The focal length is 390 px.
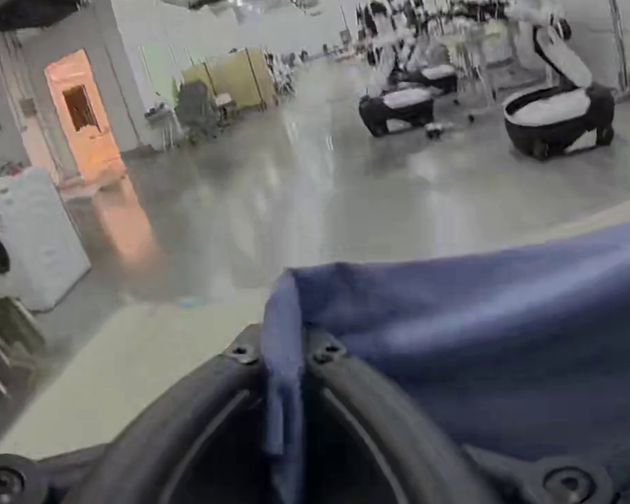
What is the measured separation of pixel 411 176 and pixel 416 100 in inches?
42.99

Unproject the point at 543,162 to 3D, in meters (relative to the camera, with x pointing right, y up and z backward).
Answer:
(1.418, 0.475, -2.132)

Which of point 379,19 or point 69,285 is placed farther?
point 379,19

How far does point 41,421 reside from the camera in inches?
26.89

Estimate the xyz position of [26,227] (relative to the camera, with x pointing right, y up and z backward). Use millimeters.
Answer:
(-1729, 58, -1966)

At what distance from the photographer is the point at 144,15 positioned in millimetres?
5918

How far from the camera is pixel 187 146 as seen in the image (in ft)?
19.88

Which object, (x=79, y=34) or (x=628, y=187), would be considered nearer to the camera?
(x=628, y=187)

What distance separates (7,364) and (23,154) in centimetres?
602.2

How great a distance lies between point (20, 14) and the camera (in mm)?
4247

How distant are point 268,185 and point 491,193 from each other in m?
1.93

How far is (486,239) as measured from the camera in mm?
1729

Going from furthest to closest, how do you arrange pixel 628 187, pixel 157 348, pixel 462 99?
pixel 462 99 > pixel 628 187 > pixel 157 348

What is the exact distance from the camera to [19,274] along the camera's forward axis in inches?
77.96

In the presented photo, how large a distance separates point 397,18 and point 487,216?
239.8 centimetres

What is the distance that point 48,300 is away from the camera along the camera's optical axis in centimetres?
210.3

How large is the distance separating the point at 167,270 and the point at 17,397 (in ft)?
3.94

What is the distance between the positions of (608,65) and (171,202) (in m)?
4.25

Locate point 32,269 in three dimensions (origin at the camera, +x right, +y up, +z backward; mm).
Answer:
(-1678, -201, -1985)

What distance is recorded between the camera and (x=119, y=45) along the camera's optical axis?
541.1 cm

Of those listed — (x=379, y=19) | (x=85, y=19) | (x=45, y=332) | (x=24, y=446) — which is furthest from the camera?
(x=85, y=19)

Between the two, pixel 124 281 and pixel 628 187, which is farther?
pixel 124 281

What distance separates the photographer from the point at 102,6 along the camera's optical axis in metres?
5.07
